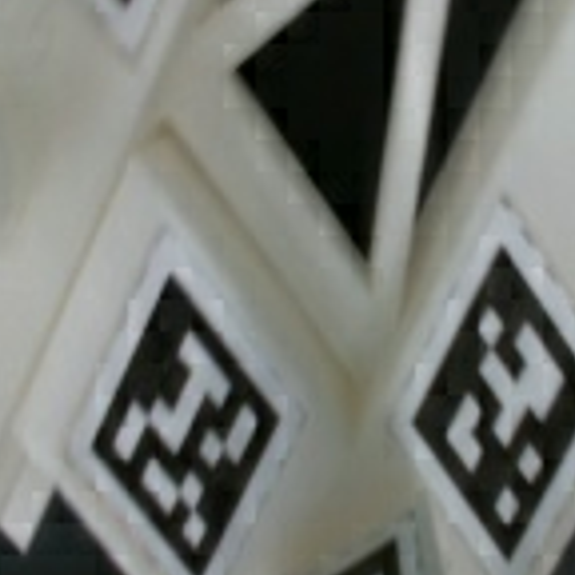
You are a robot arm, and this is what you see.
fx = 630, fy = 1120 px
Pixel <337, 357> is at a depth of 0.090 metres.
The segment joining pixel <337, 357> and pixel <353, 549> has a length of 0.016 metres.
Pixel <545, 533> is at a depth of 0.083 metres.
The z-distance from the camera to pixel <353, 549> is 0.081 metres.
